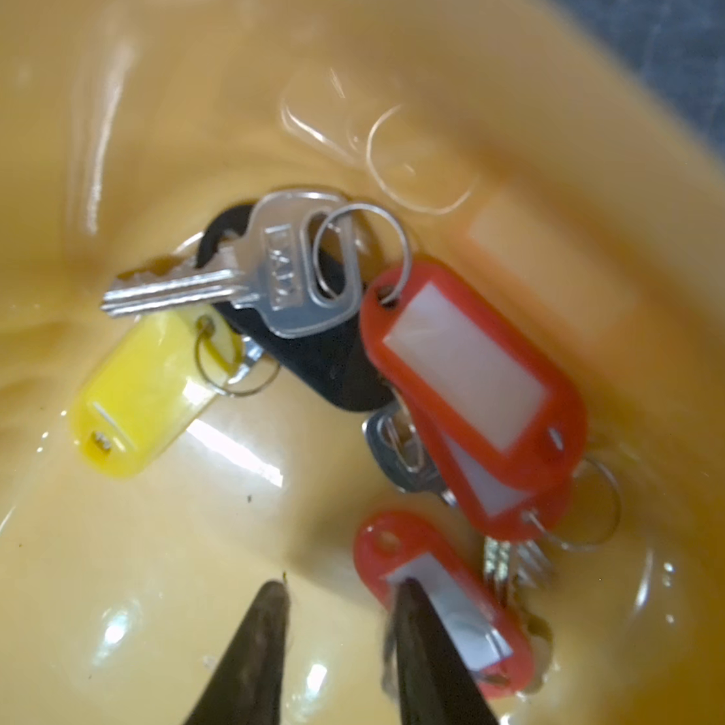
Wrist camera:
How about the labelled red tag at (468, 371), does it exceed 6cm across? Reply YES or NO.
NO

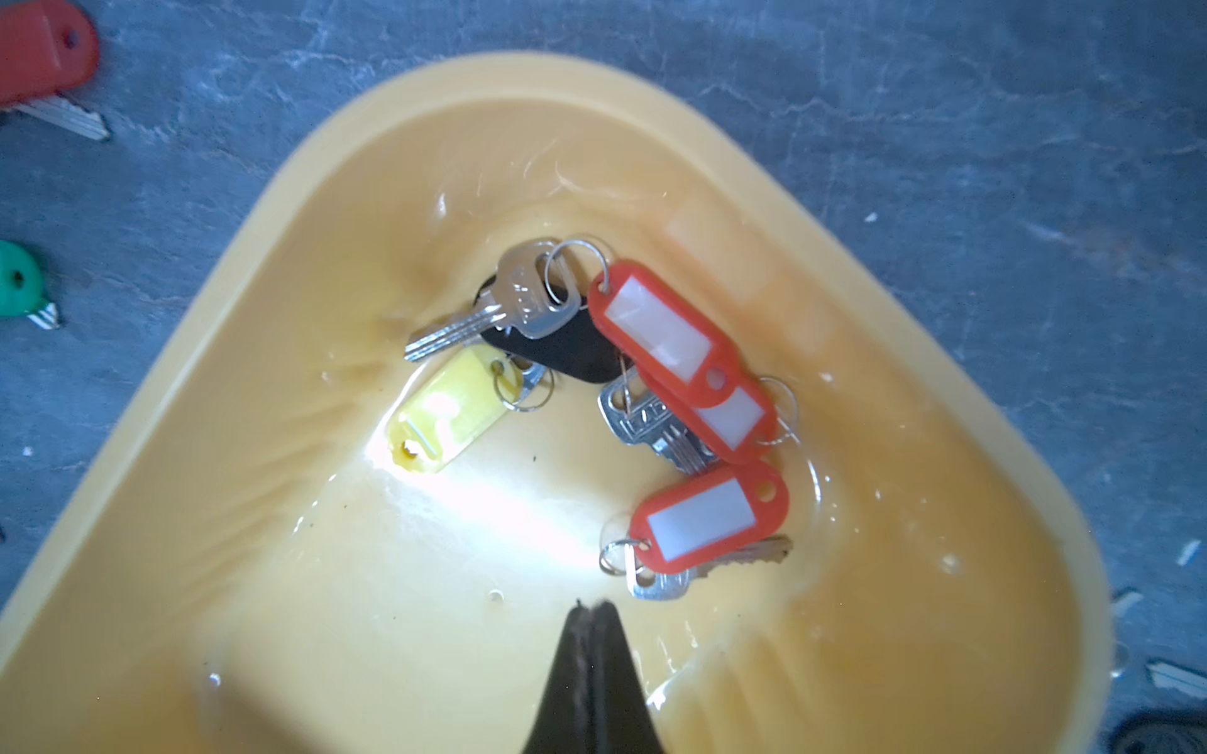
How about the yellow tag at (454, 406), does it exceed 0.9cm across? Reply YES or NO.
YES

